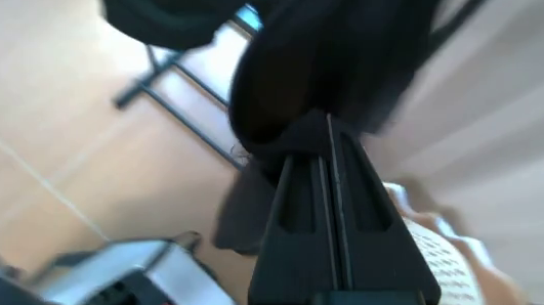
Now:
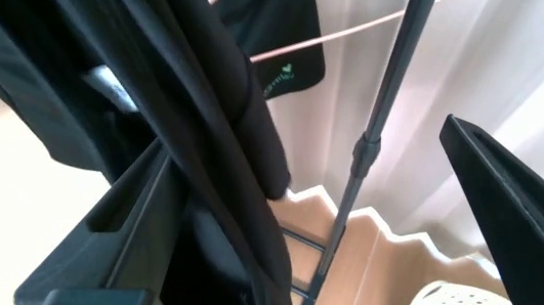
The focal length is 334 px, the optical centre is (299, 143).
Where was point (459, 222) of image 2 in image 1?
[434, 185]
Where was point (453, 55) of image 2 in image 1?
[494, 28]
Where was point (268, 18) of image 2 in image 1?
out of view
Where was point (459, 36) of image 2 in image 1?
[507, 12]
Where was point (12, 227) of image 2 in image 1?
[23, 77]
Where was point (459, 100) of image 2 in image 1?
[482, 72]
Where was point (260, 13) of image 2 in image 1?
out of view
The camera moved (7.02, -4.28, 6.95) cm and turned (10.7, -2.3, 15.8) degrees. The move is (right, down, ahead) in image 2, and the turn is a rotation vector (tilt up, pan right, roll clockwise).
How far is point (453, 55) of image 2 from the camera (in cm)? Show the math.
Same point in image 1: (494, 28)
Lens distortion: small
With the camera's turn undone = (494, 28) rotated by (-10.7, 2.3, -15.8) degrees = (471, 44)
Parallax in x = 471 - 453 = 18 px
Pixels from centre = 471 - 299 = 172 px
Depth = (focal length * move right - pixels from centre * move ahead) / parallax = (334 * 7.02 - 172 * 6.95) / 18 = (2344.68 - 1195.4) / 18 = 1149.28 / 18 = 63.8 cm
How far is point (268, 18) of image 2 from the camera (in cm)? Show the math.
Same point in image 1: out of view, so can't triangulate
Depth by eye ≈ 53.0 cm
